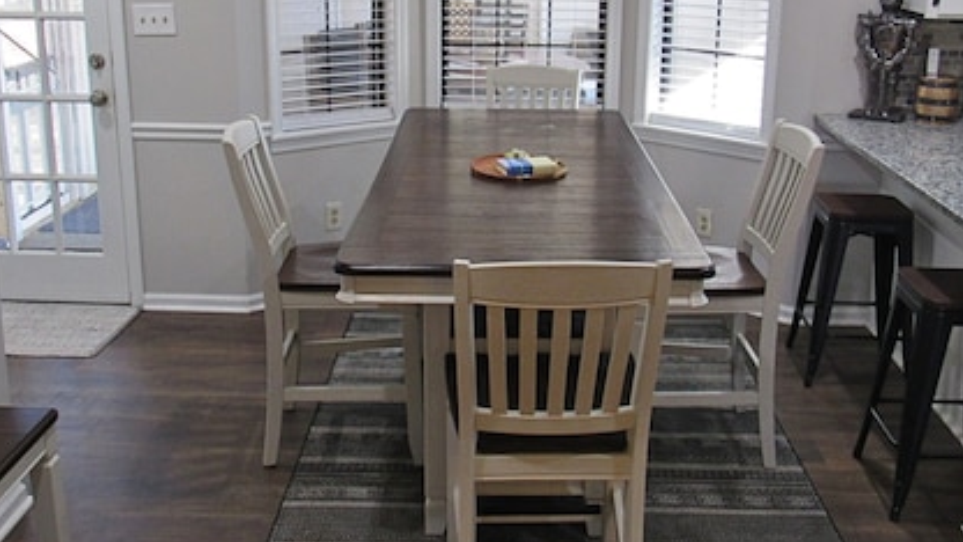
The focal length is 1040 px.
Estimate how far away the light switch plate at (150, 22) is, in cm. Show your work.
Opposite edges: (131, 20), (176, 20)
True size ≈ 17.9 cm
Size in the image = 176 - 131 = 45 px
Distance = focal length × true size / size in the image = 1040 × 17.9 / 45 = 413.7 cm
